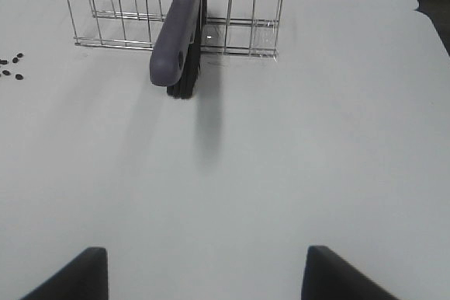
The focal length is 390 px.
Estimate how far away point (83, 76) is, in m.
0.532
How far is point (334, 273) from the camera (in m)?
0.099
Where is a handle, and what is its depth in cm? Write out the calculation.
Location: (169, 54)
Edge pixels: (158, 36), (188, 46)
Apparent span = √((188 - 158)² + (46 - 36)²) = 32 px
Physical span ≈ 2.8 cm
Depth = focal length × physical span / apparent span = 390 × 2.8 / 32 = 34.1 cm
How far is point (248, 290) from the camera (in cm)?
35.1
